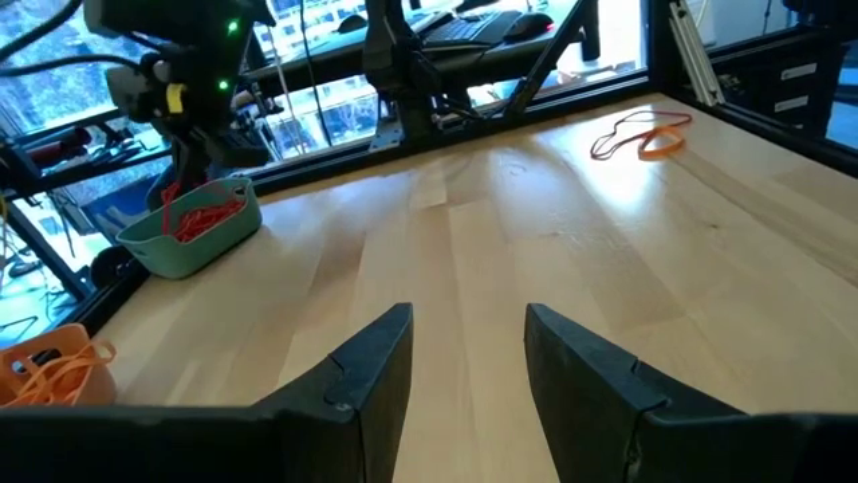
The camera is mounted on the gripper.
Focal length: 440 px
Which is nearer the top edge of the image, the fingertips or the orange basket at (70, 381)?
The fingertips
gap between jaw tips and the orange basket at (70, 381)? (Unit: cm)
About 35 cm
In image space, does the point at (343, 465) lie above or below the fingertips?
Below
